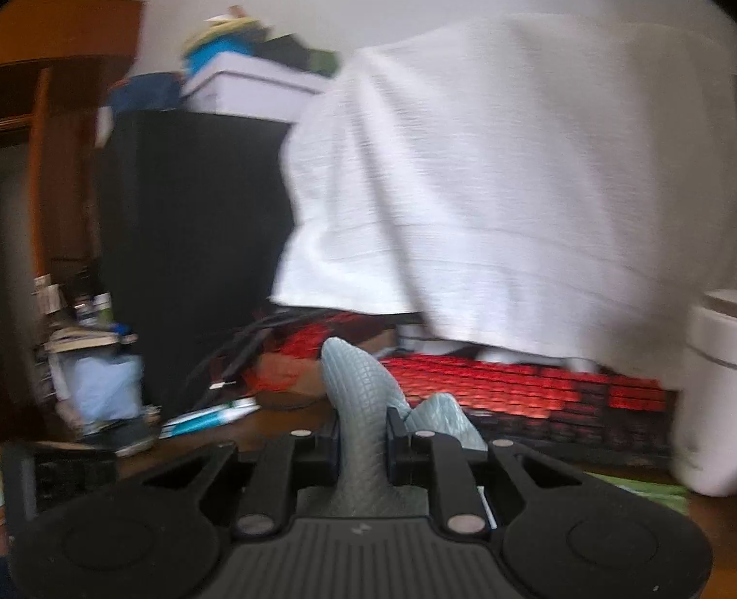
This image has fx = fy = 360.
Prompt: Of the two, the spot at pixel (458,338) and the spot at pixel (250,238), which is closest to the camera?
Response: The spot at pixel (458,338), by the look of it.

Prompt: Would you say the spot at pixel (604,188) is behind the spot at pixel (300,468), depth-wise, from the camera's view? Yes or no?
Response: Yes

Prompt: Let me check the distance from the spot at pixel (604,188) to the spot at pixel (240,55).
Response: Around 54.6 cm.

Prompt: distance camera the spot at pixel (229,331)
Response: Close to 46.1 cm.

